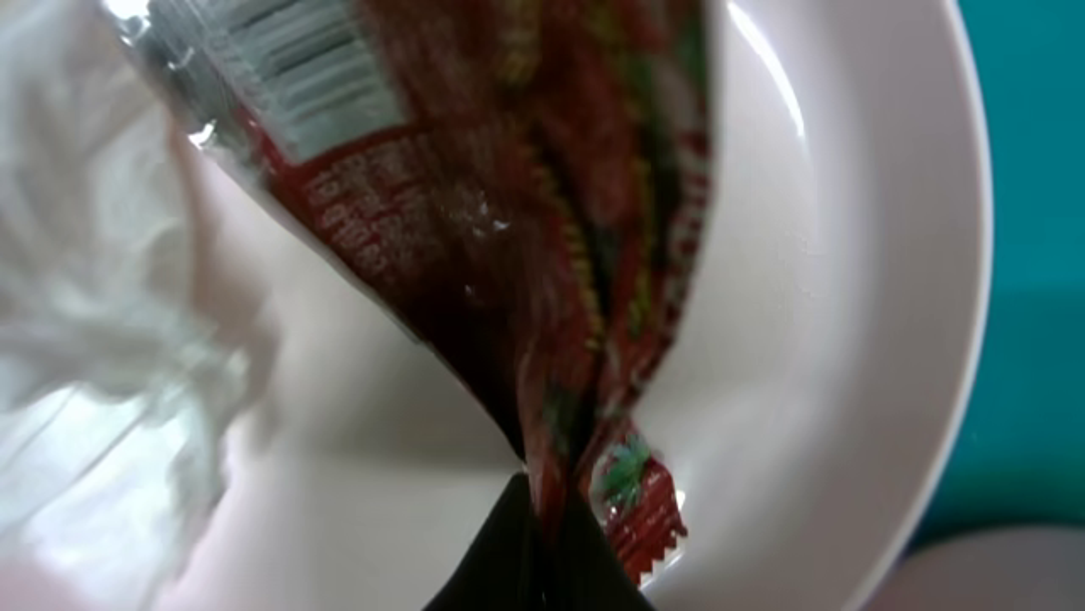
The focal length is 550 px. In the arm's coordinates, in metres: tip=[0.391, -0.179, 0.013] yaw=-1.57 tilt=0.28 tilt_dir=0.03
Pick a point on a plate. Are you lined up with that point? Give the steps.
Plate: at (801, 413)
Going straight down, the gripper lands at: (540, 467)
Gap right in the picture ~ 0.049 m
Gap up in the picture ~ 0.012 m
Picture right, in the arm's axes = (cos(yaw), sin(yaw)) = (cos(-1.57), sin(-1.57)) = (0.001, -1.000)
Picture up, in the arm's axes = (-sin(yaw), cos(yaw)) = (1.000, 0.001)
Move = gap right * picture right + gap up * picture up = 0.049 * (0.001, -1.000) + 0.012 * (1.000, 0.001) = (0.012, -0.049) m
Target = tip + move = (0.391, -0.179) + (0.012, -0.049) = (0.403, -0.228) m
Length of the move = sqrt(0.012**2 + (-0.049)**2) = 0.050 m
Lined up (within 0.02 m)? 0.050 >= 0.02, so no
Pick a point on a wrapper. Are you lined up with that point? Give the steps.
Wrapper: at (468, 134)
Going straight down, the gripper lands at: (540, 467)
Gap right in the picture ~ -0.013 m
Gap up in the picture ~ 0.062 m
Picture right, in the arm's axes = (cos(yaw), sin(yaw)) = (cos(-1.57), sin(-1.57)) = (0.001, -1.000)
Picture up, in the arm's axes = (-sin(yaw), cos(yaw)) = (1.000, 0.001)
Move = gap right * picture right + gap up * picture up = -0.013 * (0.001, -1.000) + 0.062 * (1.000, 0.001) = (0.062, 0.013) m
Target = tip + move = (0.391, -0.179) + (0.062, 0.013) = (0.453, -0.166) m
Length of the move = sqrt(0.062**2 + 0.013**2) = 0.063 m
Lined up (within 0.02 m)? 0.063 >= 0.02, so no
